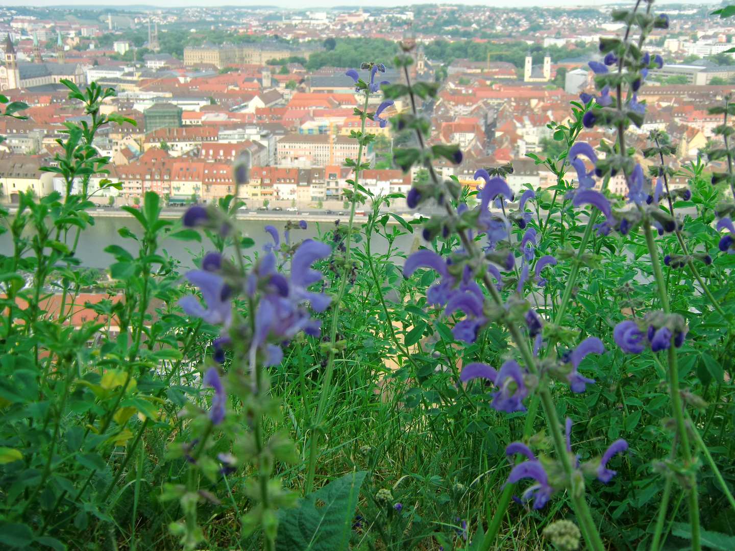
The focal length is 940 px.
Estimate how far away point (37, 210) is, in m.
0.57
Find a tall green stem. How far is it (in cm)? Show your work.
Pixel: (336, 320)
Edges: (307, 493), (368, 93)
Size in the image = √((368 − 307)² + (493 − 93)²) = 405 px
Actual size ≈ 28.0 cm
Distance = focal length × actual size ÷ size in the image = 940 × 28.0 ÷ 405 = 65.0 cm
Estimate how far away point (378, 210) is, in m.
0.82
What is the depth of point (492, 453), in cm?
70.2
